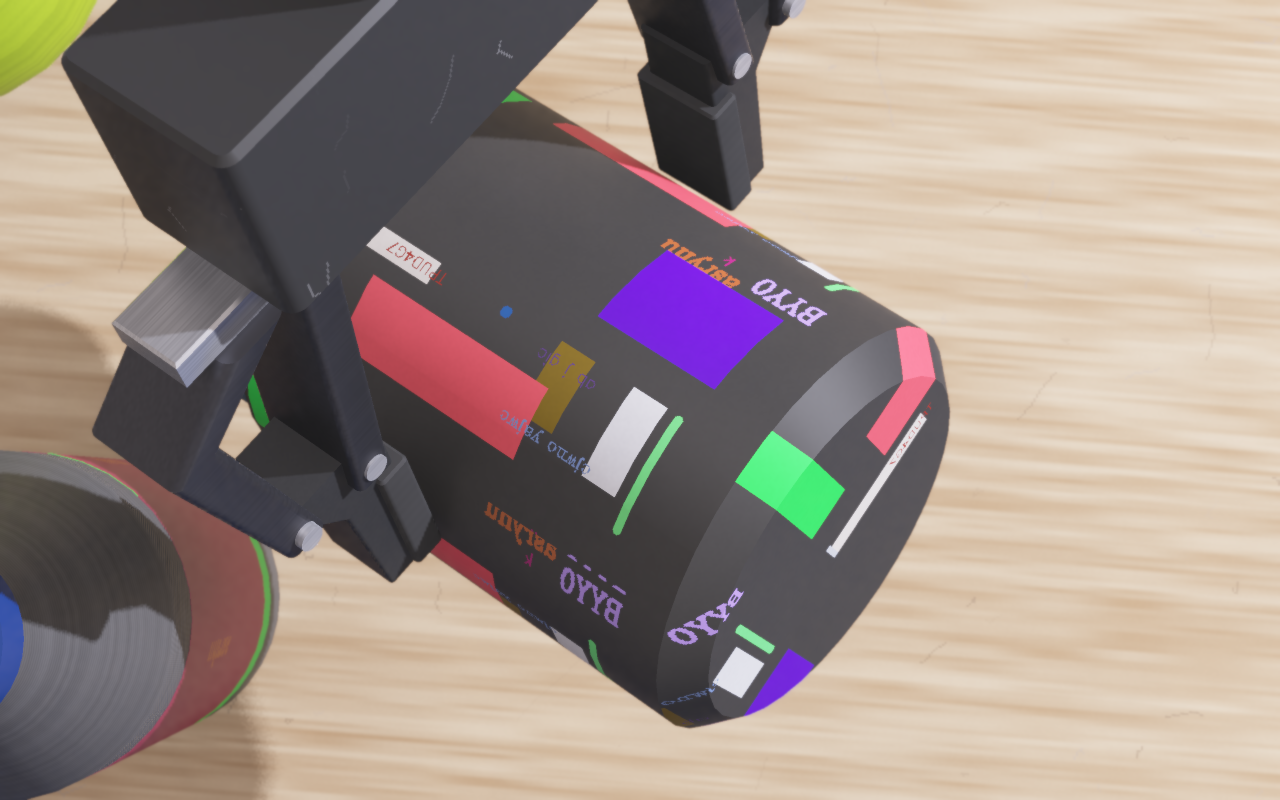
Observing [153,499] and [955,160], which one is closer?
[153,499]

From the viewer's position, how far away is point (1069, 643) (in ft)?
1.85

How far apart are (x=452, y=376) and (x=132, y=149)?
9.5cm

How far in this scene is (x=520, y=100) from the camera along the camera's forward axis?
45.6 cm

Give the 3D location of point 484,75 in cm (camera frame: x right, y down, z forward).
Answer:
(-2.1, -4.5, 35.5)

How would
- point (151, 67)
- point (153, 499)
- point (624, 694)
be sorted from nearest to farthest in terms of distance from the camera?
point (151, 67), point (153, 499), point (624, 694)

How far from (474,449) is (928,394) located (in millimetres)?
77

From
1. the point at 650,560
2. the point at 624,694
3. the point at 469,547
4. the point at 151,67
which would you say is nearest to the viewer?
the point at 151,67

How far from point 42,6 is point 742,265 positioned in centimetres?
17.5

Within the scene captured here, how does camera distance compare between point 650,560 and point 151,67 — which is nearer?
point 151,67

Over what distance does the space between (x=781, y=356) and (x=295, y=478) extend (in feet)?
0.26

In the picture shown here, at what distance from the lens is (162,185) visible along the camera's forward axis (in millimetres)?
341

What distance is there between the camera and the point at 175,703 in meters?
0.46

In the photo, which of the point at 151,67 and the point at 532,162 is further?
the point at 532,162

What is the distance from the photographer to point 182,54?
328 mm

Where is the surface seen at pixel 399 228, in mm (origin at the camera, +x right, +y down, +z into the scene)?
(-40, -29, 430)

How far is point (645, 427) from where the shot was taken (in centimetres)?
40.6

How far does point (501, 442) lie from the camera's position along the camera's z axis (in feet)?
1.37

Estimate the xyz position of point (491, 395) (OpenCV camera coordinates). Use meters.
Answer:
(-0.024, -0.001, 0.418)

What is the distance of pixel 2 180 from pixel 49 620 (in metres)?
0.19

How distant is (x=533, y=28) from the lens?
1.176 ft

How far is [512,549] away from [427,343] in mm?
37

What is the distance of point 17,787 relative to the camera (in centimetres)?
42.8
